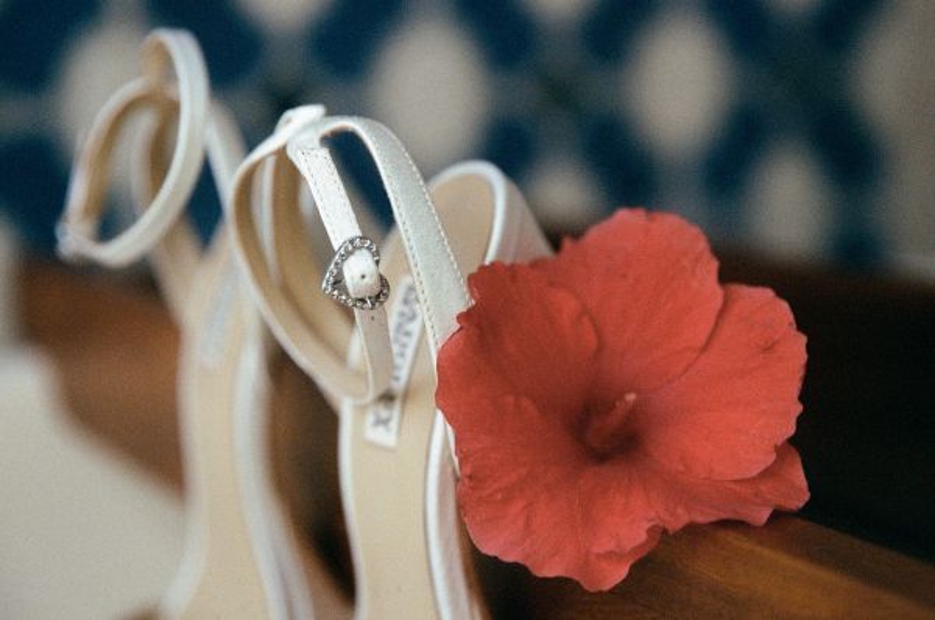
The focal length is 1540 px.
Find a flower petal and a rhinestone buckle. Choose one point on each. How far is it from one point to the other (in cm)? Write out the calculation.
Flower petal: pixel (550, 500), depth ≈ 36.0 cm
Rhinestone buckle: pixel (338, 282), depth ≈ 36.7 cm
Offset in the image plane ≈ 7.2 cm
Depth offset = 36.7 - 36.0 = 0.7 cm
Straight-line distance = sqrt(offset in the image plane^2 + depth offset^2) = sqrt(7.2^2 + 0.7^2) = 7.2 cm
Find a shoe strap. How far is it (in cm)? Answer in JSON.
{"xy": [290, 246], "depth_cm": 47.4}
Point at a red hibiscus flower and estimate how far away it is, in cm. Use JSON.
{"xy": [617, 401], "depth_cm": 38.2}
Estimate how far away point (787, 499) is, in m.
0.356
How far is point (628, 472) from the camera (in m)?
0.369
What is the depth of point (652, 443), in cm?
37.5
